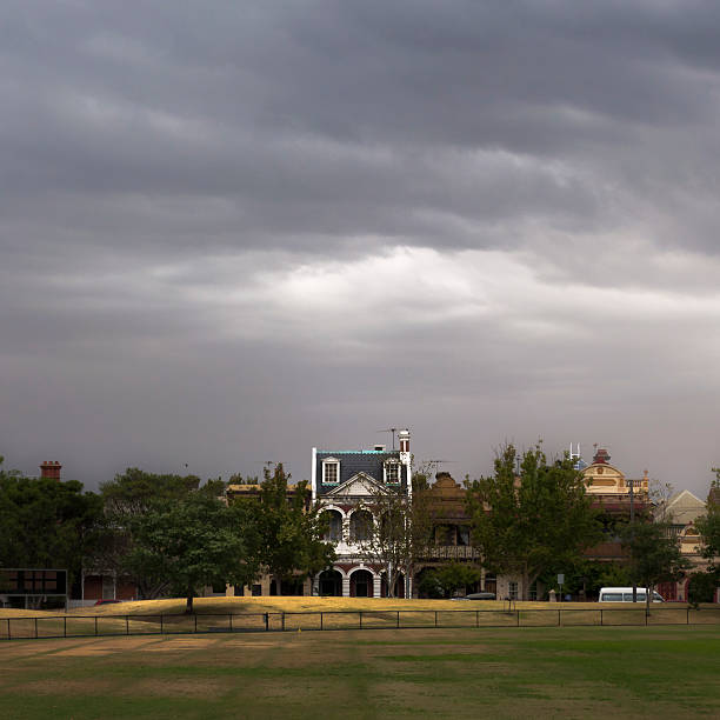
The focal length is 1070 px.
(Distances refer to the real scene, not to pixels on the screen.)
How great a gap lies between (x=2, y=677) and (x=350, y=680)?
13.7 m

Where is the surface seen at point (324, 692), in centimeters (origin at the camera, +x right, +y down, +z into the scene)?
(-119, 1100, 3547)

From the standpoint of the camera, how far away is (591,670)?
42562 millimetres

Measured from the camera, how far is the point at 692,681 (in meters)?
37.9

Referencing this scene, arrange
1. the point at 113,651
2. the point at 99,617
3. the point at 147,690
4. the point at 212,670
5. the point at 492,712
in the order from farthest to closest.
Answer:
the point at 99,617, the point at 113,651, the point at 212,670, the point at 147,690, the point at 492,712

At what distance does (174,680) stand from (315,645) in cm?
1911

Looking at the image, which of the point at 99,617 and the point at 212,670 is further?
the point at 99,617

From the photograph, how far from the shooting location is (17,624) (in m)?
71.1

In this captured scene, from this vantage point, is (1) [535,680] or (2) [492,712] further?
(1) [535,680]

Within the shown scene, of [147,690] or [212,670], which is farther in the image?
[212,670]

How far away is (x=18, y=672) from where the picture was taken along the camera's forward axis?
43594 millimetres

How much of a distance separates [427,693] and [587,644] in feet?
79.2

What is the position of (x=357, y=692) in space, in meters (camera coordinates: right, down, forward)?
(-0.10, 10.97, 35.38)

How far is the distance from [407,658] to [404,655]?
1.37 m

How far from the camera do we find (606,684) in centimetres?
3762

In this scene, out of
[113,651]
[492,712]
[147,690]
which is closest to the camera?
[492,712]

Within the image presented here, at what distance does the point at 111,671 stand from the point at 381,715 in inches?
677

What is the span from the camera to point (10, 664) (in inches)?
1876

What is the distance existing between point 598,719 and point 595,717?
0.43 metres

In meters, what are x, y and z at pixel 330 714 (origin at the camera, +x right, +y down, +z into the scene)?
(-0.85, 10.02, 30.27)

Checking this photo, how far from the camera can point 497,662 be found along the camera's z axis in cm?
4575

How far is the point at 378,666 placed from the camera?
4466cm

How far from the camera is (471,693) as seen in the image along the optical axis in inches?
1373
